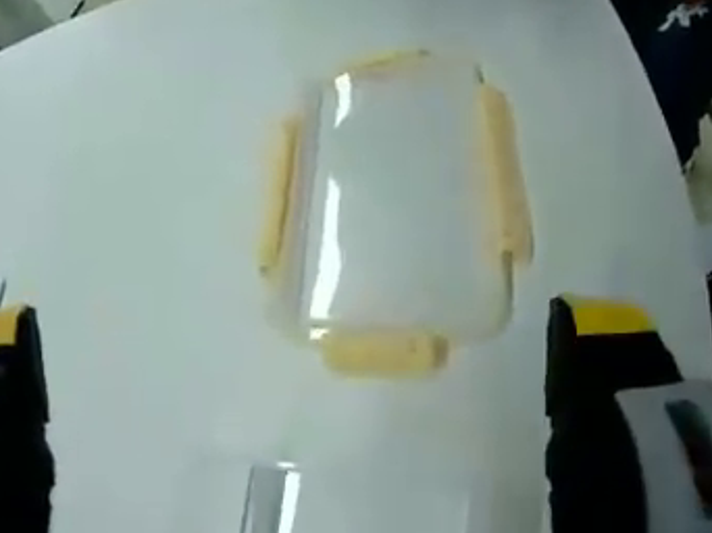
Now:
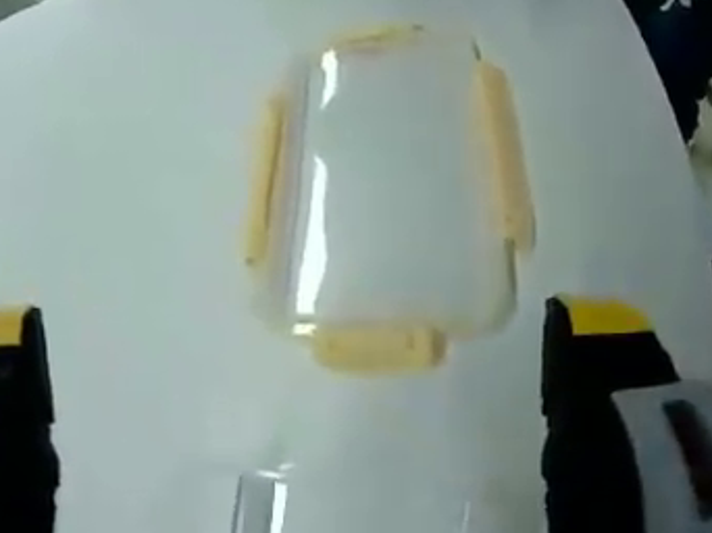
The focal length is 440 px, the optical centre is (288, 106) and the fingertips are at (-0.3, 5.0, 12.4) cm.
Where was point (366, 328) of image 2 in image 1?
[373, 334]
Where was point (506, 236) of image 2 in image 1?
[505, 249]
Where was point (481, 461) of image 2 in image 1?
[482, 462]
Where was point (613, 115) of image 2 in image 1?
[611, 136]
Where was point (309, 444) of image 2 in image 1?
[316, 444]
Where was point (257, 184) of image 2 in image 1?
[270, 201]
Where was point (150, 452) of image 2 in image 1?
[163, 451]
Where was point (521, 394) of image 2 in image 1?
[522, 397]
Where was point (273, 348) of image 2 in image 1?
[283, 354]
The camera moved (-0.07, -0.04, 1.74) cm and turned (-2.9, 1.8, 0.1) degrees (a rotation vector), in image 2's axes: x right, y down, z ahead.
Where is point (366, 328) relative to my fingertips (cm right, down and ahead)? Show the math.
Match in image 1: (373, 334)
Lens distortion: too large to triangulate
Estimated depth ≈ 20.5 cm
Right of the camera ≈ 4.1 cm
Down from the camera ≈ 11.5 cm
From the fingertips = (right, down, depth) - fingertips = (4.1, 11.5, 20.5) - (-0.3, 5.0, 12.4) = (4.4, 6.5, 8.1) cm
Between the fingers? no
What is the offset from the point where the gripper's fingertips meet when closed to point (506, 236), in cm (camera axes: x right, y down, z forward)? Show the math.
Match in image 1: (505, 249)
Lens distortion: too large to triangulate
Estimated depth ≈ 19.7 cm
Right of the camera ≈ 11.1 cm
Down from the camera ≈ 6.6 cm
From the fingertips = (right, down, depth) - fingertips = (11.1, 6.6, 19.7) - (-0.3, 5.0, 12.4) = (11.4, 1.6, 7.3) cm
Between the fingers? no
